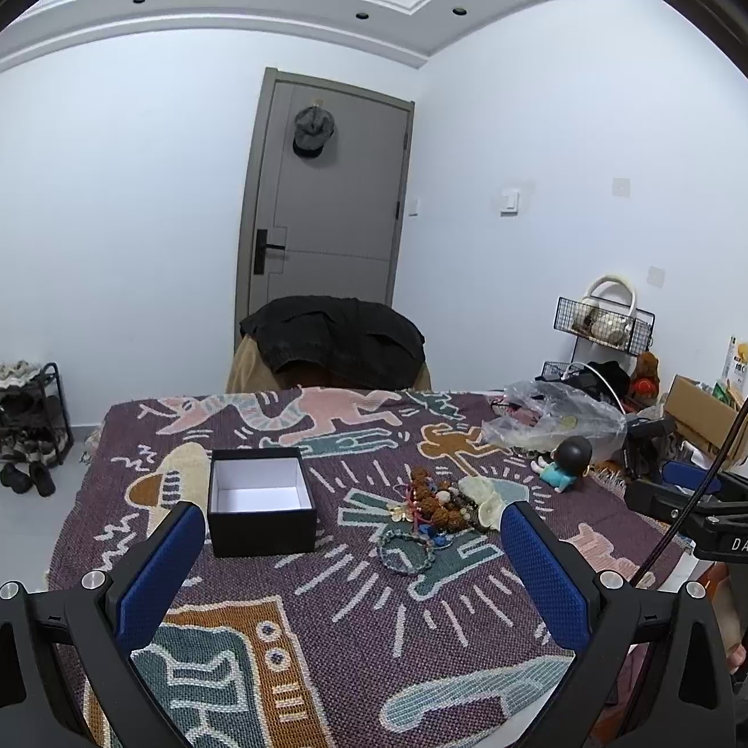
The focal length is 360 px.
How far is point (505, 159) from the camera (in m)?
1.07
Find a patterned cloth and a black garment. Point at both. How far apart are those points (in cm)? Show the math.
Patterned cloth: pixel (323, 648), depth ≈ 23.6 cm
Black garment: pixel (362, 341), depth ≈ 91.0 cm
Gap in the image plane ≈ 35.6 cm
Depth gap = 91.0 - 23.6 = 67.4 cm
Straight-line distance = sqrt(gap in the image plane^2 + depth gap^2) = sqrt(35.6^2 + 67.4^2) = 76.2 cm
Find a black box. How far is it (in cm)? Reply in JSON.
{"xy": [247, 518], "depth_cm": 30.0}
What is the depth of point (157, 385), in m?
1.71
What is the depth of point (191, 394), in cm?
180.3
